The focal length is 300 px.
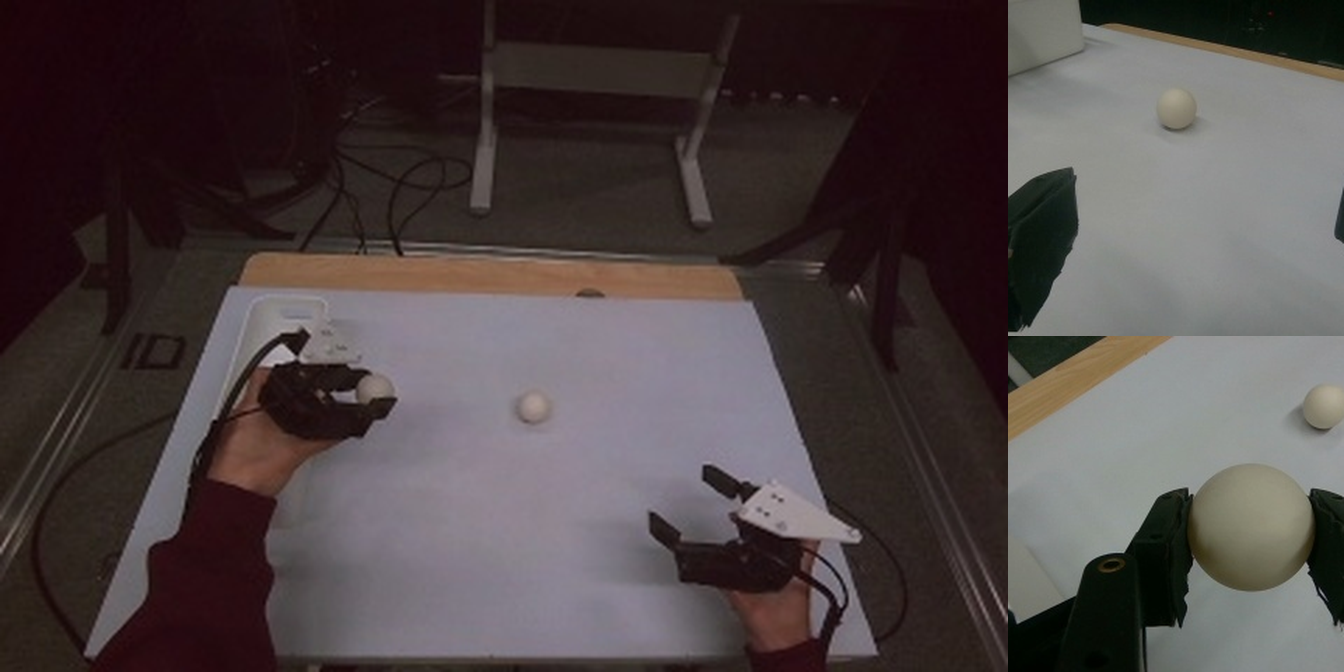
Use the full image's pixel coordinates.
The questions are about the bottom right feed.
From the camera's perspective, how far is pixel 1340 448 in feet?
0.858

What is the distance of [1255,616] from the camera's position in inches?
8.26

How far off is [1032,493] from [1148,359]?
7.82 inches

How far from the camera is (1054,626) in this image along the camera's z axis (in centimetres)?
7.0

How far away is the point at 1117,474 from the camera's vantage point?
29.0cm

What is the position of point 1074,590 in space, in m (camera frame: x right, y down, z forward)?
(-0.076, 0.066, 0.244)

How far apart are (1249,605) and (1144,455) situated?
0.166m

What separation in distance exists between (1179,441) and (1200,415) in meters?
0.039

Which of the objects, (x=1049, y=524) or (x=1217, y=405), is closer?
(x=1049, y=524)

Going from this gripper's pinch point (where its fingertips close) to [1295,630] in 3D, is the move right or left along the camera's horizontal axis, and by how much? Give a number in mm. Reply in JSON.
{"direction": "right", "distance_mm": 56}

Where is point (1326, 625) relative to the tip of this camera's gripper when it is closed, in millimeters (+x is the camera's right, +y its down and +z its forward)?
(78, 77, 87)

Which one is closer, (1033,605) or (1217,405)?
(1033,605)

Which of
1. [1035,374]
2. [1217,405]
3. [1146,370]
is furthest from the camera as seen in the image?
[1035,374]

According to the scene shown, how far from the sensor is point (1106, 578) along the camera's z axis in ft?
0.223

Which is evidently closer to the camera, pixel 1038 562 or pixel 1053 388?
pixel 1038 562

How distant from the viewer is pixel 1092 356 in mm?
416

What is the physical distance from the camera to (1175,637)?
21.4cm

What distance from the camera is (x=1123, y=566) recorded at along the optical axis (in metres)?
0.072

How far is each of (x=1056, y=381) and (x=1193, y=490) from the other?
25.3cm

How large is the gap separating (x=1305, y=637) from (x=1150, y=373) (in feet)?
1.008

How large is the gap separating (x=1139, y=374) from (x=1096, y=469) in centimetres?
13.1

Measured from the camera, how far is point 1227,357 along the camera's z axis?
344 mm

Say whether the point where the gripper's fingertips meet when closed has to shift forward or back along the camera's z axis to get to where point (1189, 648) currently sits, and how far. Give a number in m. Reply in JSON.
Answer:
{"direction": "forward", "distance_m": 0.098}

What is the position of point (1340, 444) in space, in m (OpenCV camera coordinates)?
(0.153, -0.056, 0.263)

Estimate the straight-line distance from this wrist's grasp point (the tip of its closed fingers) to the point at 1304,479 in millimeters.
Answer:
169

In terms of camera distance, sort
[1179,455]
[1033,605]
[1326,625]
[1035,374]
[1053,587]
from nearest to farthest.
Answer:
[1033,605]
[1326,625]
[1053,587]
[1179,455]
[1035,374]

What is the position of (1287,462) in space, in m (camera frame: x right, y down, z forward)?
(0.101, -0.038, 0.264)
